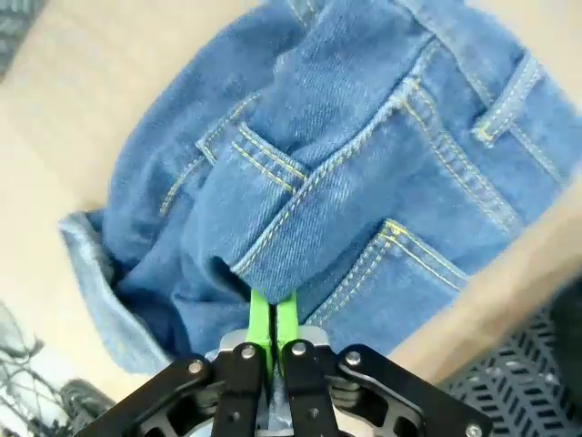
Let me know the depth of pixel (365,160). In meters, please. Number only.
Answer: 0.117
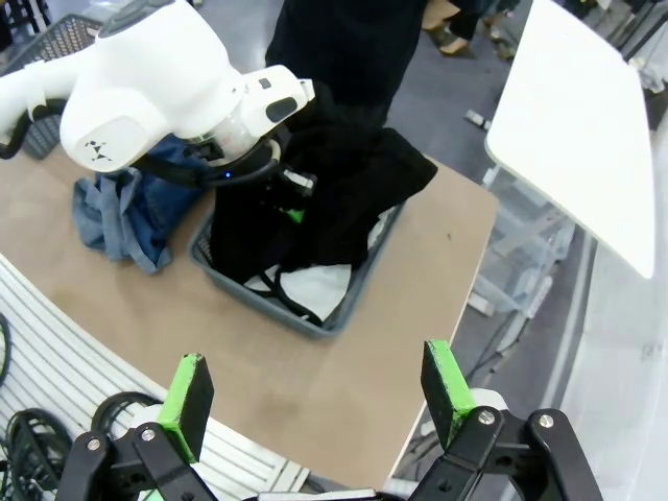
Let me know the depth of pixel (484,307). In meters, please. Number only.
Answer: 1.634
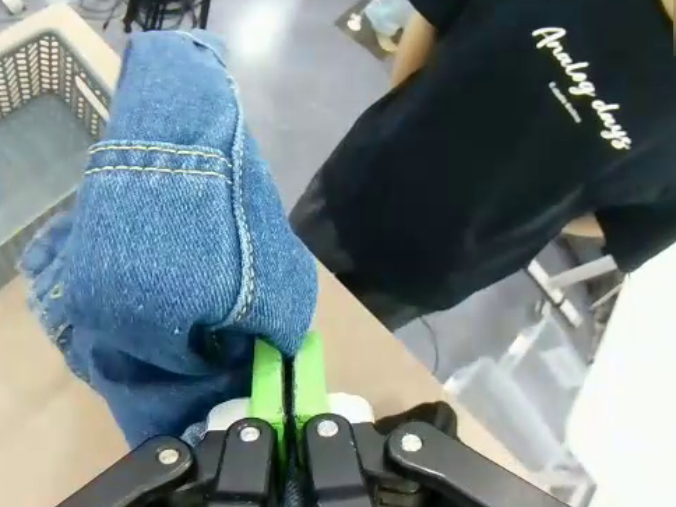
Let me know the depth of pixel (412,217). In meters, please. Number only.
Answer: 0.675
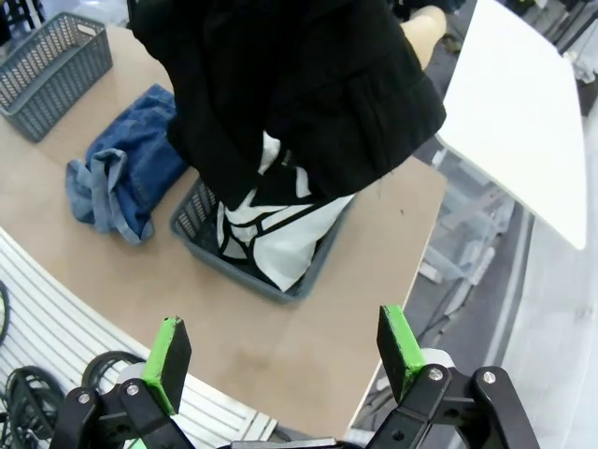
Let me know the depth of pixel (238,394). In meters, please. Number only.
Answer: 0.506
